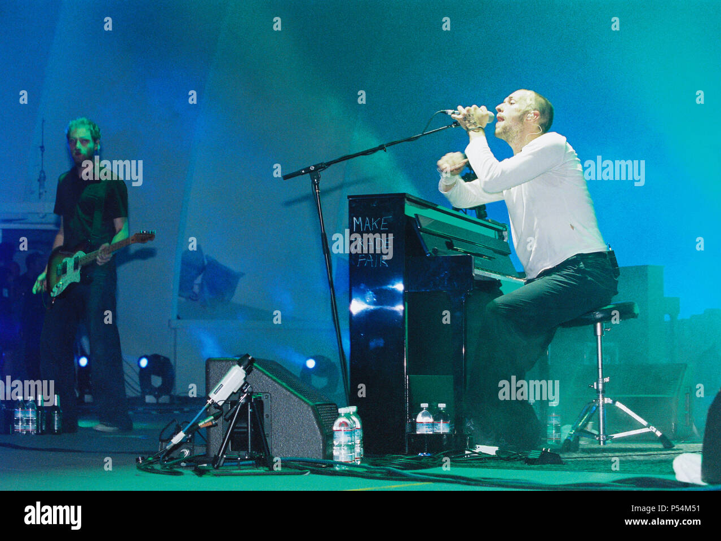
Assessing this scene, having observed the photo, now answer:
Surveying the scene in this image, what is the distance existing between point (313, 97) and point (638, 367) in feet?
13.9

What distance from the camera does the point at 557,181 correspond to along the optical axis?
3.68 m

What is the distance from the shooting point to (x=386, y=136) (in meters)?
7.42

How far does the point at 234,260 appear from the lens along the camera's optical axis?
7898mm

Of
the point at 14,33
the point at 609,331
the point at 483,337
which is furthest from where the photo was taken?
the point at 14,33

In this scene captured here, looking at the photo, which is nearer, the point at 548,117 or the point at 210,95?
the point at 548,117

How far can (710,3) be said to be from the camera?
6121 mm

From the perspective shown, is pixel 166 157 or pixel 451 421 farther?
pixel 166 157

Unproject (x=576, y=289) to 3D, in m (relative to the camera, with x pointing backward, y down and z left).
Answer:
(-3.49, 0.09, -1.00)

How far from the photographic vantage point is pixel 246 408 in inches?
121

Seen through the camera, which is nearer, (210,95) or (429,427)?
(429,427)

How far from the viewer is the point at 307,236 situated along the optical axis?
26.0ft

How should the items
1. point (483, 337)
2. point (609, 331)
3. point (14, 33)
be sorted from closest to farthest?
point (483, 337), point (609, 331), point (14, 33)

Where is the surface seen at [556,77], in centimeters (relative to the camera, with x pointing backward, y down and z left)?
(-665, -170, -173)

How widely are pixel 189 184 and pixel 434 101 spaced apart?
2614 mm

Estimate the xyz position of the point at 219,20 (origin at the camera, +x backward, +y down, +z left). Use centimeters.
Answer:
(-736, -245, 138)

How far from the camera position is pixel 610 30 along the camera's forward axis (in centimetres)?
638

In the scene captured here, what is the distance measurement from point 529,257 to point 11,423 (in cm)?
351

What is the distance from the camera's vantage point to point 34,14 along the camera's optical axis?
716cm

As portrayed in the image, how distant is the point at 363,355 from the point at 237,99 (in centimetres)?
459

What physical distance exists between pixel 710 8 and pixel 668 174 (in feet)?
4.51

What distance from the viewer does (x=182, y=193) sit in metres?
7.66

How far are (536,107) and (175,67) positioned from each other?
15.3 feet
